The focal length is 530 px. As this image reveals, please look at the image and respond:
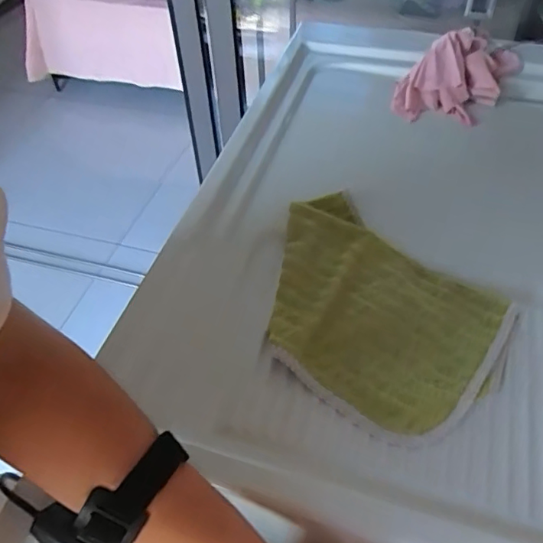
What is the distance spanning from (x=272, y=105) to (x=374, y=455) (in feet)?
2.53

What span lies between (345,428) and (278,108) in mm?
747

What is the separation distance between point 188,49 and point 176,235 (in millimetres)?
369

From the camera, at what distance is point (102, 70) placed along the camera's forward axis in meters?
2.13

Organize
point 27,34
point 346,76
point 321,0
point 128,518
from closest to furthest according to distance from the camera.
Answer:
point 128,518, point 346,76, point 321,0, point 27,34

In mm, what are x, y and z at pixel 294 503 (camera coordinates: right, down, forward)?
(17, 165, 375)

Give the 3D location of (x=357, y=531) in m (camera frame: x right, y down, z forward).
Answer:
(0.059, 0.179, 0.364)

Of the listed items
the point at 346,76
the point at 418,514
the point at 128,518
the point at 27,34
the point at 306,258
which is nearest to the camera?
the point at 128,518

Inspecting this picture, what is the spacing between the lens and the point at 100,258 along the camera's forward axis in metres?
1.76

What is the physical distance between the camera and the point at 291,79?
987 millimetres

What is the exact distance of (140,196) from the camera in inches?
92.48

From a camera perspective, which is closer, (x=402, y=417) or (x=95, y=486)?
(x=95, y=486)

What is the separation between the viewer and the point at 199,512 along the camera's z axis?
314 mm

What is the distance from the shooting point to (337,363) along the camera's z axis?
45.6cm

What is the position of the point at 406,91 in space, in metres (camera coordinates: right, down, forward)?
(0.181, -0.242, 0.709)

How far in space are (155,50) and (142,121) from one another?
13.57 inches

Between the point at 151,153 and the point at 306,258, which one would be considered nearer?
the point at 306,258

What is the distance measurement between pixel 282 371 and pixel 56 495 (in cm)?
19.4

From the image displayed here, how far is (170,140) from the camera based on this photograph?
225.5 cm

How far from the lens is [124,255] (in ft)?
5.75

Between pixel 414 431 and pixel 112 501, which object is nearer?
pixel 112 501

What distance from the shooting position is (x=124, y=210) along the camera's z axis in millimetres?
2365

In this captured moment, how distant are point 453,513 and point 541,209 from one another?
80.2cm
